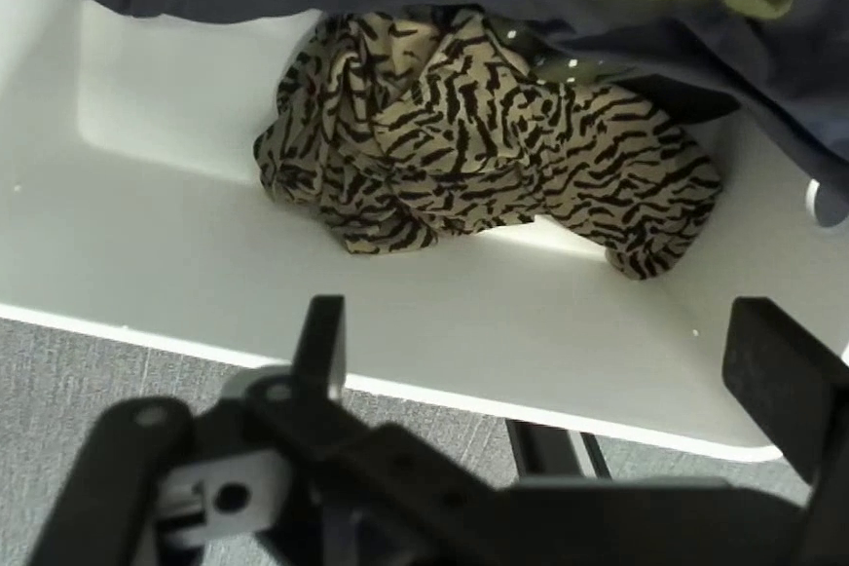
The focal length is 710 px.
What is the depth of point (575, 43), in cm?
30.5
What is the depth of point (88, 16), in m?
0.378
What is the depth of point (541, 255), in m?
0.425
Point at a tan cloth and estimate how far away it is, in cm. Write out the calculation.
Pixel: (479, 146)
Opposite edges: (274, 118), (711, 158)
Apparent size = sqrt((711 - 274)^2 + (158 - 118)^2) = 439 px
True size ≈ 22.7 cm
Depth = focal length * true size / apparent size = 710 * 22.7 / 439 = 36.7 cm
